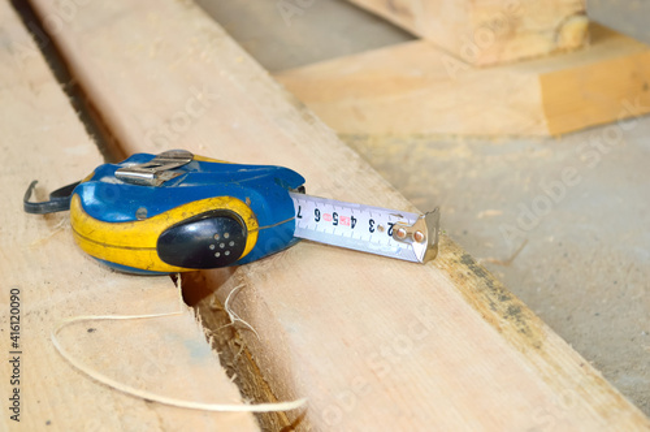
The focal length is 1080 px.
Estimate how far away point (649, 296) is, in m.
0.639
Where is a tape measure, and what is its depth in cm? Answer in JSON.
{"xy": [219, 216], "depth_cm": 46.9}
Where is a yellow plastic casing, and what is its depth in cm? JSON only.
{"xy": [148, 233], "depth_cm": 46.9}
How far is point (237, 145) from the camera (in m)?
0.599
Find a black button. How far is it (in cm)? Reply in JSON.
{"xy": [204, 241], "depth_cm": 46.8}
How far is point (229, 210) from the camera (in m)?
0.472
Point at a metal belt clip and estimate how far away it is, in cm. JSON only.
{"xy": [156, 168], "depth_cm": 48.7}
